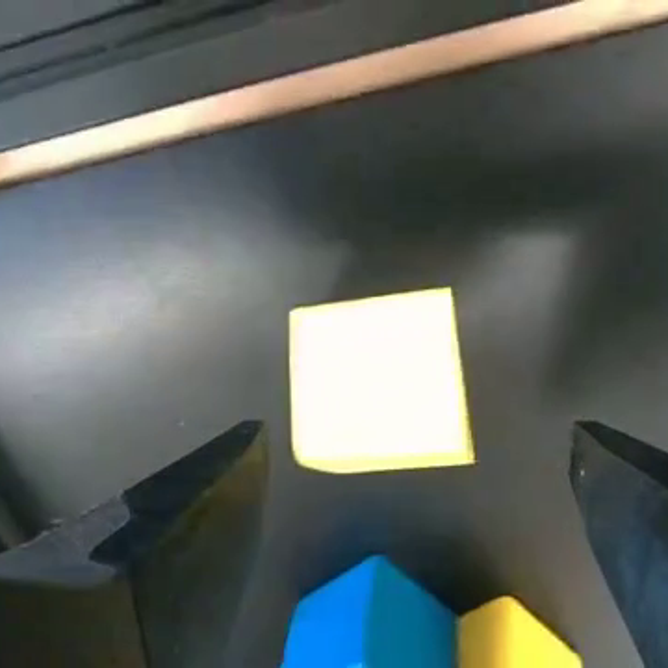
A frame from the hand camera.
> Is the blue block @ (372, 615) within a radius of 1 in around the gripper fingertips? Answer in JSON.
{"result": false}
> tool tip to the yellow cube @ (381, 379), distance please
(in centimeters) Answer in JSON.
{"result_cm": 2}
